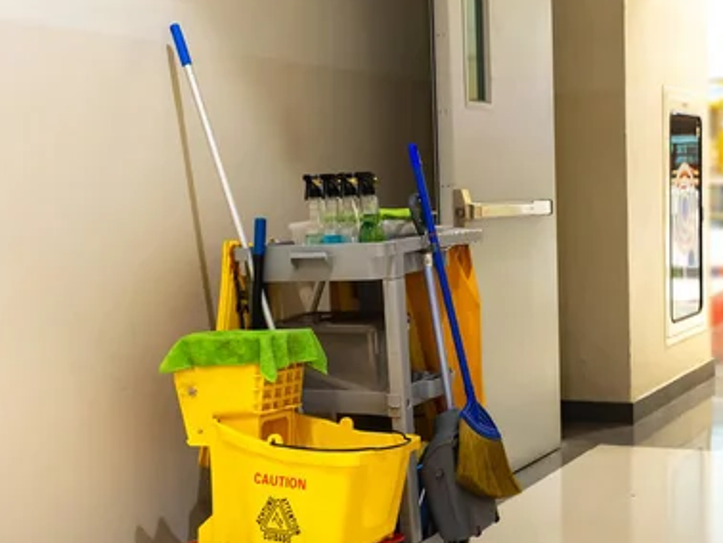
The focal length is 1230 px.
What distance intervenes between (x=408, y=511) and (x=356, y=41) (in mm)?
1889

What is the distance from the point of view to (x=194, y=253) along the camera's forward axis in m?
3.49

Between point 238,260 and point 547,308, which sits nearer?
point 238,260

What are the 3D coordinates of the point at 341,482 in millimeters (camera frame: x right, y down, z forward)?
(-46, 482, 2797)

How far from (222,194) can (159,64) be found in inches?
17.8

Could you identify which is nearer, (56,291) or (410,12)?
(56,291)

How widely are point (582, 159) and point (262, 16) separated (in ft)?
7.07

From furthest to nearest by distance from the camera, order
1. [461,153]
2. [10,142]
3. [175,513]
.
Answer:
[461,153]
[175,513]
[10,142]

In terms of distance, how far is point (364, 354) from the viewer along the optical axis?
10.7 ft

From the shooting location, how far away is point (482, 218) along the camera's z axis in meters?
4.22

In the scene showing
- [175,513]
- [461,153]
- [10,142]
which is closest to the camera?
[10,142]

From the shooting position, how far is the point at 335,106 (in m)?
4.22

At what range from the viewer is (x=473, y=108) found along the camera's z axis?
13.8 ft

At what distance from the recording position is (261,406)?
2.96 m

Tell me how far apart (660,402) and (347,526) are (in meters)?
3.32

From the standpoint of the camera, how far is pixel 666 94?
232 inches

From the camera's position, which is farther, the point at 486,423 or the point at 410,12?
the point at 410,12

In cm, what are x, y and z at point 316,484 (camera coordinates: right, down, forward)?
(-10, 49, 282)

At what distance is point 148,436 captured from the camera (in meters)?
3.31

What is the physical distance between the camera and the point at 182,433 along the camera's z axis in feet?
11.3

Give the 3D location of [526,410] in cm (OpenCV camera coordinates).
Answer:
(63, 53, 466)

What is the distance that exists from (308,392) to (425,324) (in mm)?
381

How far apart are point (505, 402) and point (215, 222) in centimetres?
144
